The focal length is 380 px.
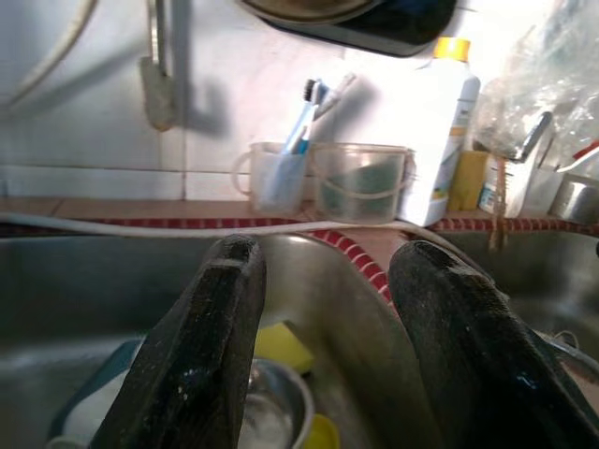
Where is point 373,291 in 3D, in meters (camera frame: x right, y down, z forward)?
(0.066, 0.064, 0.353)

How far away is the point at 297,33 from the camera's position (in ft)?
1.444

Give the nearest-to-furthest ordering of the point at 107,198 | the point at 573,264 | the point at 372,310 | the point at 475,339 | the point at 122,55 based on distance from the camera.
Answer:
the point at 475,339, the point at 372,310, the point at 122,55, the point at 107,198, the point at 573,264

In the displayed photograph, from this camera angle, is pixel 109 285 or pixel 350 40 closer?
pixel 109 285

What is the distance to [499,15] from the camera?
1.689ft

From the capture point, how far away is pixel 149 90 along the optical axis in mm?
356

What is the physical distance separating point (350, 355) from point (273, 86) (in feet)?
1.051

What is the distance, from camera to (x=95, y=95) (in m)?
0.401

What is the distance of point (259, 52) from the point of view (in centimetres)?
43.9

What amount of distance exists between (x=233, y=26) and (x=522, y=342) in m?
0.444

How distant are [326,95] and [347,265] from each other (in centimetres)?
18.1

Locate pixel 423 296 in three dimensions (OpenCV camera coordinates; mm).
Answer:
(28, 17, 87)

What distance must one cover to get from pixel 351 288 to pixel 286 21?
29.3 cm

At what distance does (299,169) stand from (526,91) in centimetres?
32.8

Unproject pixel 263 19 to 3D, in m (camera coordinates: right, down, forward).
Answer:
(-0.044, -0.227, 0.421)

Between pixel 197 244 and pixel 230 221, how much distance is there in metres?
0.048

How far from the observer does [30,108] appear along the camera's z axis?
388 millimetres

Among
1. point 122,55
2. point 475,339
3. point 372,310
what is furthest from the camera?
point 122,55

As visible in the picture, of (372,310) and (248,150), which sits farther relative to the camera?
(248,150)

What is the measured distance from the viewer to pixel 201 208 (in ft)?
1.506

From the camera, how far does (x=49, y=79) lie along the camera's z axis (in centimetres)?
38.1

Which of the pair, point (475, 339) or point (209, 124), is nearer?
point (475, 339)

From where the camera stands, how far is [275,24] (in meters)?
0.425
